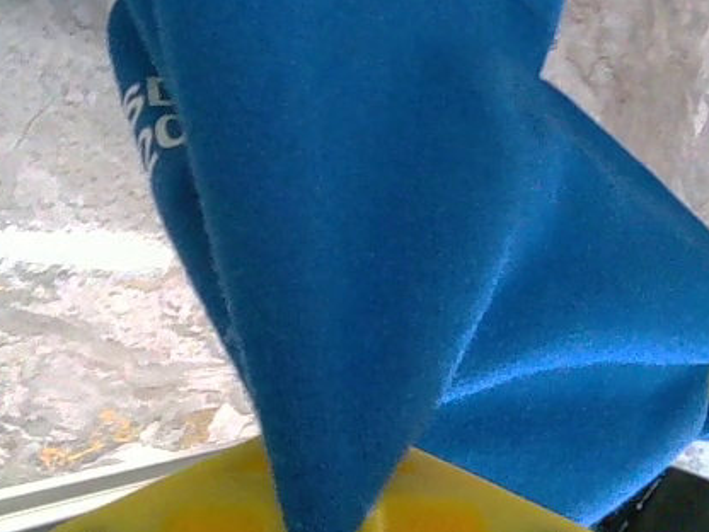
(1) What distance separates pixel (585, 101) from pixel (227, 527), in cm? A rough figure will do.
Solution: Roughly 34 centimeters
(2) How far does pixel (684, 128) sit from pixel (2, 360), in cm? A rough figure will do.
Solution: Roughly 46 centimeters
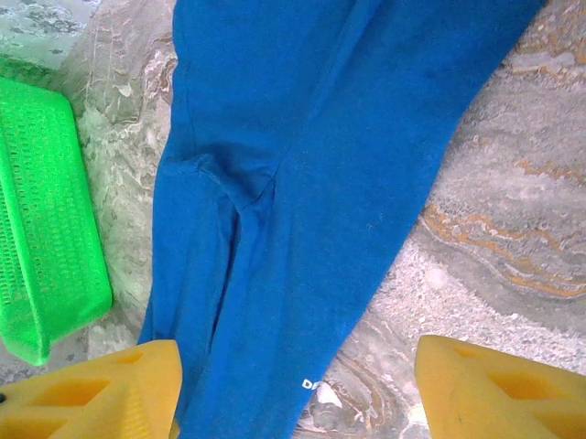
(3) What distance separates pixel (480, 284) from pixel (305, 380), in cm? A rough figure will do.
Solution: Roughly 15 centimeters
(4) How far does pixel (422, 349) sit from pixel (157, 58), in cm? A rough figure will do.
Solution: Roughly 34 centimeters
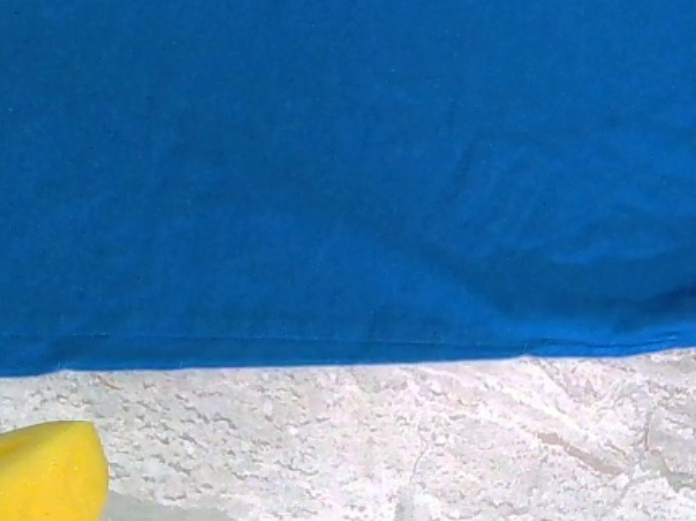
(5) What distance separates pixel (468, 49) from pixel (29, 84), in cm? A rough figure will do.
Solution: Roughly 18 centimeters
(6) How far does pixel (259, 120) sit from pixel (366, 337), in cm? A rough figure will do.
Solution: Roughly 10 centimeters
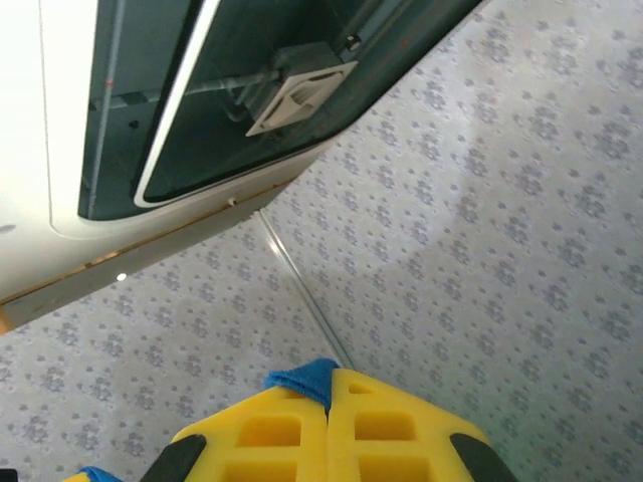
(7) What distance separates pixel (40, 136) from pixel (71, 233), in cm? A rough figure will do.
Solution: Roughly 159 centimeters
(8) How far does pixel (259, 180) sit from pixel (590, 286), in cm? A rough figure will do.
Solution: Roughly 469 centimeters
